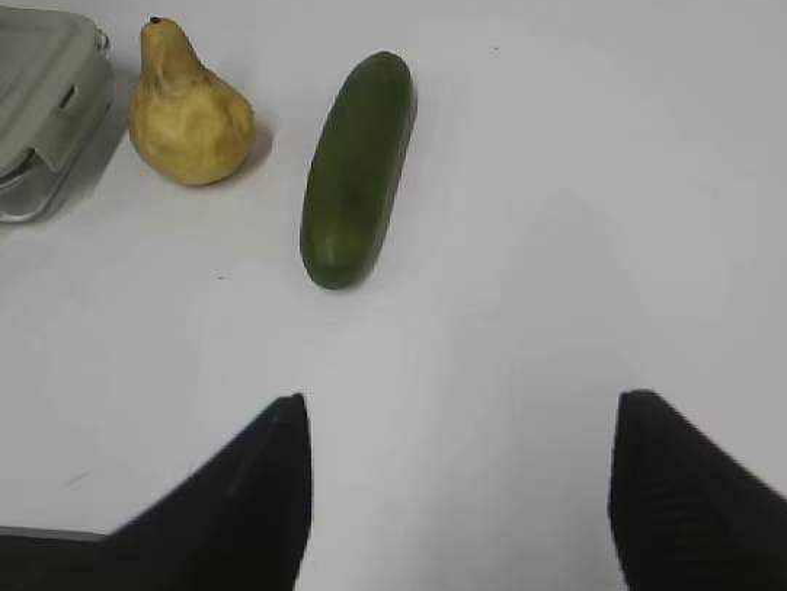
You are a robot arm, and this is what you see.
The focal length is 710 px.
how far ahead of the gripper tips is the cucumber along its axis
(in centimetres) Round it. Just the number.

30

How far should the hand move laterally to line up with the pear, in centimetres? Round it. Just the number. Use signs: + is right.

-15

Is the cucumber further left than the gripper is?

Yes.

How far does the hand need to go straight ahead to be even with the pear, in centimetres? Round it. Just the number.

31

